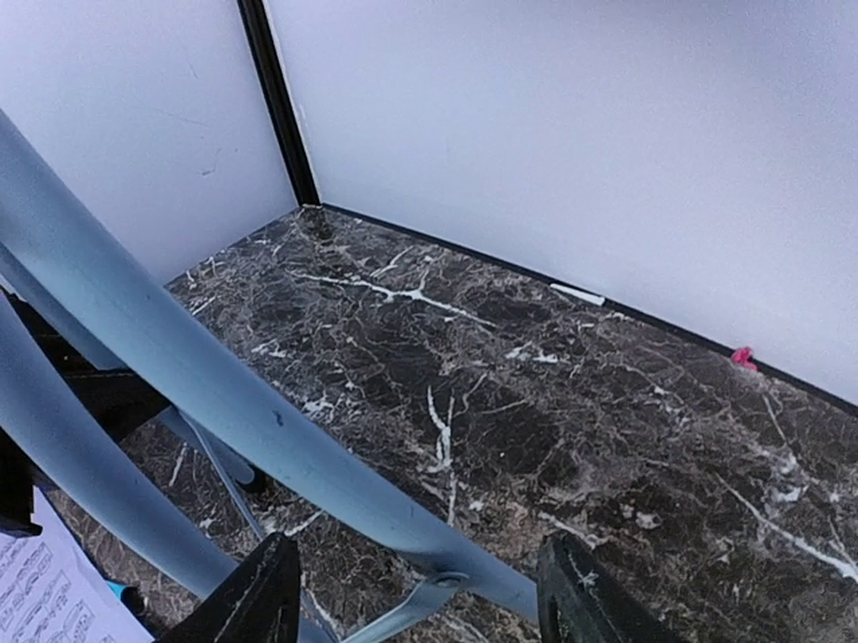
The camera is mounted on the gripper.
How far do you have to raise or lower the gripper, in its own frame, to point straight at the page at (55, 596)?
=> 210 millimeters down
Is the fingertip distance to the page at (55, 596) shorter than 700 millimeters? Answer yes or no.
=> Yes
